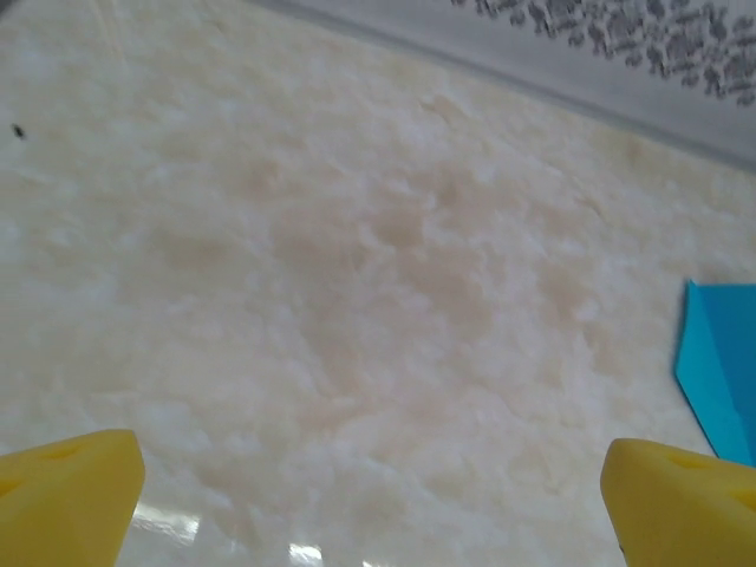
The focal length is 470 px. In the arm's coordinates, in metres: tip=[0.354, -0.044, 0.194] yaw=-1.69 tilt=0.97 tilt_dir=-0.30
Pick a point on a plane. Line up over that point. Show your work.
Plane: at (721, 378)
Going straight down, the gripper lands at: (287, 504)
Gap right in the picture ≈ 0.308 m
Gap up in the picture ≈ 0.089 m
Picture right, in the arm's axes = (cos(yaw), sin(yaw)) = (cos(-1.69), sin(-1.69)) = (-0.119, -0.993)
Picture up, in the arm's axes = (-sin(yaw), cos(yaw)) = (0.993, -0.119)
Move = gap right × picture right + gap up × picture up = 0.308 × (-0.119, -0.993) + 0.089 × (0.993, -0.119) = (0.052, -0.316) m
New position = tip + move = (0.354, -0.044) + (0.052, -0.316) = (0.406, -0.360) m
Distance to move = √(0.052² + (-0.316)²) = 0.320 m
Lined up already (within 0.02 m)? 0.320 ≥ 0.02, so no
